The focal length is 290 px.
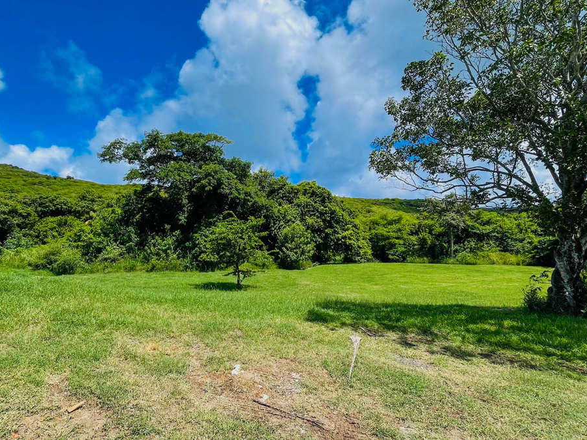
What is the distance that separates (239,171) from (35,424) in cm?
2508

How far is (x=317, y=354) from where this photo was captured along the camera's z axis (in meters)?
5.12

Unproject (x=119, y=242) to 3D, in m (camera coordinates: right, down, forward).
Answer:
(-14.25, 1.86, 22.19)

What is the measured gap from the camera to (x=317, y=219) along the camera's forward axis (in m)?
30.6

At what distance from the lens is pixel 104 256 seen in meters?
20.7

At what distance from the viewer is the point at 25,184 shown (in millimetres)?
48849

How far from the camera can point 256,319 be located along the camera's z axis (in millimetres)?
6862

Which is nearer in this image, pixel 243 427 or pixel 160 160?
pixel 243 427

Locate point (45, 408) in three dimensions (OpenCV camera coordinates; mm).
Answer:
(-2622, 1996, 2770)

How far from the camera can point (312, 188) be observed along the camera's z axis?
32.4 metres

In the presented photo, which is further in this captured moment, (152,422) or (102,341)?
(102,341)

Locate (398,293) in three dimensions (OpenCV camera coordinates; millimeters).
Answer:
(4722, 3379, 14398)

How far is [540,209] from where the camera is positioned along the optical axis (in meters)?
8.10

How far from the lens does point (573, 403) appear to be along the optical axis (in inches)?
161

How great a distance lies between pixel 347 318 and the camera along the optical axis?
7.86 m

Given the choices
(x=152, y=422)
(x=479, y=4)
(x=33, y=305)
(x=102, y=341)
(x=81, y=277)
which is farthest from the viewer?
(x=81, y=277)

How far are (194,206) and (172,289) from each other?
43.0 feet

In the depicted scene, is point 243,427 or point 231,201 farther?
point 231,201

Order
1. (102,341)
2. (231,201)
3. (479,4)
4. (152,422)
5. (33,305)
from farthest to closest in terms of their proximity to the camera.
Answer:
1. (231,201)
2. (479,4)
3. (33,305)
4. (102,341)
5. (152,422)

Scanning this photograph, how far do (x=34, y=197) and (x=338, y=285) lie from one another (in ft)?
127

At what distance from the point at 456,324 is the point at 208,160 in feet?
74.0

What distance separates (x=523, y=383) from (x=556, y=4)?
28.8 ft

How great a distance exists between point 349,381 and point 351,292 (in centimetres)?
1043
